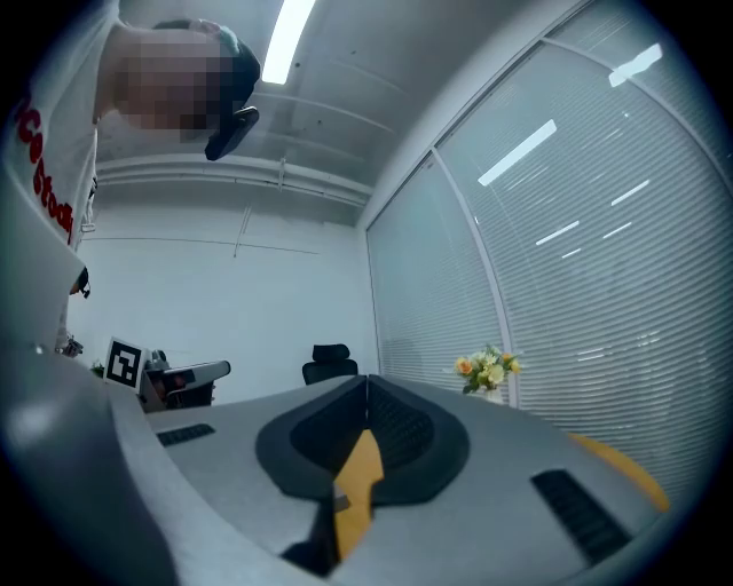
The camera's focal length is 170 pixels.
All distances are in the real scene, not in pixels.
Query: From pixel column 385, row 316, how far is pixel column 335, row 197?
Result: 1.38 m
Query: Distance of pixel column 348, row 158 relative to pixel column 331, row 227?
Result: 0.91 m
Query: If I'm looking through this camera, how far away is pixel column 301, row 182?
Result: 1.54 m
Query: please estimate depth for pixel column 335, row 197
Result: 1.76 m
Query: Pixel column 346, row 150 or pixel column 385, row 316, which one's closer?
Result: Pixel column 385, row 316
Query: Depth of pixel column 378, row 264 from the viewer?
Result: 1.59 m
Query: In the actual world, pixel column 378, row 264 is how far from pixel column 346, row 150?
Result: 1.69 m
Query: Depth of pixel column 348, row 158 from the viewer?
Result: 1.84 m
